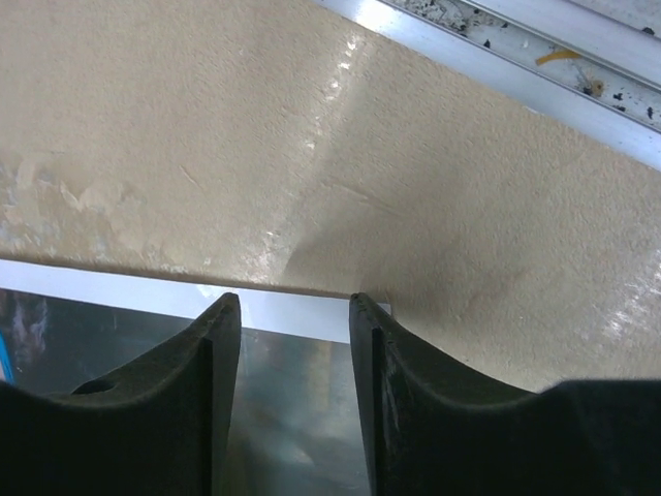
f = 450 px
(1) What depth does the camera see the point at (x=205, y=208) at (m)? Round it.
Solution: 0.17 m
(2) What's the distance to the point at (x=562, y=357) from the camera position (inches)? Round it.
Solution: 5 in
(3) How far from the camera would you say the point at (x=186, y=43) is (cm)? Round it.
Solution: 15 cm
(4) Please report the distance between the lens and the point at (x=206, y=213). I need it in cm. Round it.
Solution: 17 cm
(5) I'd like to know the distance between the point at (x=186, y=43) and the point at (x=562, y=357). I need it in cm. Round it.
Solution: 16 cm
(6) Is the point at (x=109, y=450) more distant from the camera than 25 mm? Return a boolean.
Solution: true
